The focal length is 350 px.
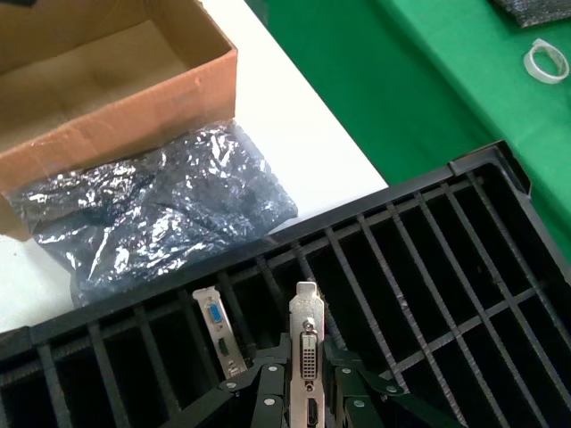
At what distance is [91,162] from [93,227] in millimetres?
69

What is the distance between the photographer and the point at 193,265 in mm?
306

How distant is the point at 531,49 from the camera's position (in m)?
0.704

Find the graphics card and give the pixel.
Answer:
(306, 350)

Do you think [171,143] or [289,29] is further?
[289,29]

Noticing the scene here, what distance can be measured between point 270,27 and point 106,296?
3.040 feet

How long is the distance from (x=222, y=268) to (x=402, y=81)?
0.641m

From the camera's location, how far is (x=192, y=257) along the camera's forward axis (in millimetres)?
398

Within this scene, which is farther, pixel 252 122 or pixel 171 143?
pixel 252 122

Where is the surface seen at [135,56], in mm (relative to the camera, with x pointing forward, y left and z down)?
(533, 234, -246)

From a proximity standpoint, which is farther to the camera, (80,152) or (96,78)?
(96,78)

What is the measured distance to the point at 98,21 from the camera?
0.507 metres

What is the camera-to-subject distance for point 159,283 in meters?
0.297

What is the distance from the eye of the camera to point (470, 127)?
0.681m

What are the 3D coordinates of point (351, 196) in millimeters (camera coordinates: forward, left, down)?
(523, -96, -29)

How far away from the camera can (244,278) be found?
1.083ft

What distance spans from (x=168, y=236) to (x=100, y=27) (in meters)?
0.360

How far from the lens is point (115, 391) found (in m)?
0.283
